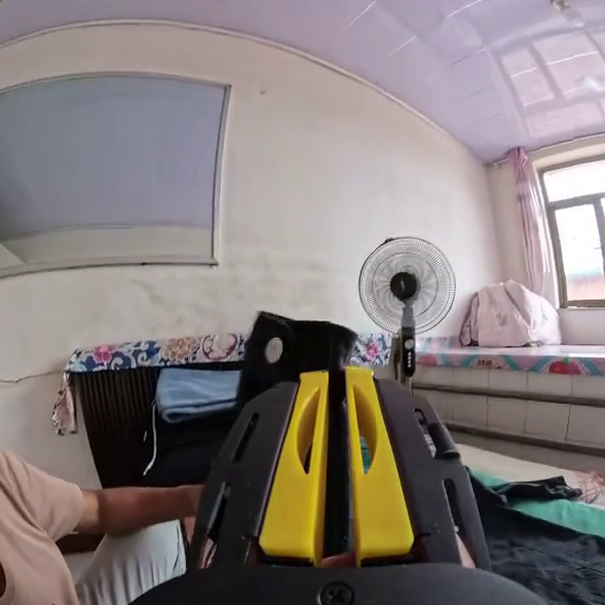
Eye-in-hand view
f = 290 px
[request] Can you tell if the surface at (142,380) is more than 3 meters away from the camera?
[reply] no
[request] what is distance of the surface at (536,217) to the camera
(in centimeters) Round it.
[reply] about 264 centimeters
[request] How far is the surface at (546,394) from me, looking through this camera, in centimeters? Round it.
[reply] about 106 centimeters
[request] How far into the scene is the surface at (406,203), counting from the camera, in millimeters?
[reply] about 2305 millimeters
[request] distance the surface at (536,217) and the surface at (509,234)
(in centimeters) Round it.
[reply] about 41 centimeters
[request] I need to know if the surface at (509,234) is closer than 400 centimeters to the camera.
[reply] yes
